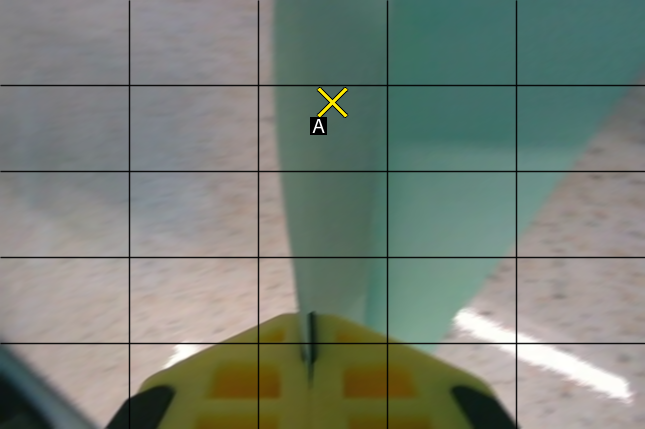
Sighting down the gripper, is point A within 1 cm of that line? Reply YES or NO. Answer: NO.
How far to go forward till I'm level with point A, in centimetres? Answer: 11 cm.
